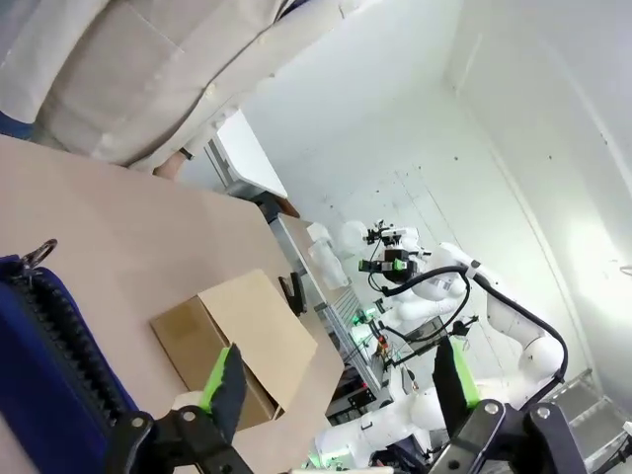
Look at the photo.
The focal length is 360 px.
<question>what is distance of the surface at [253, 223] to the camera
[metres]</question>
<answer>1.01 m</answer>
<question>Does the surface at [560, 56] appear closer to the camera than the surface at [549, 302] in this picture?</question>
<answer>yes</answer>
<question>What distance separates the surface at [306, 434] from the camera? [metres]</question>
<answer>0.62 m</answer>
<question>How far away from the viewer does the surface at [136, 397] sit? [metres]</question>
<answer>0.34 m</answer>
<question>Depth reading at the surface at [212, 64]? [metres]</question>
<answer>0.50 m</answer>
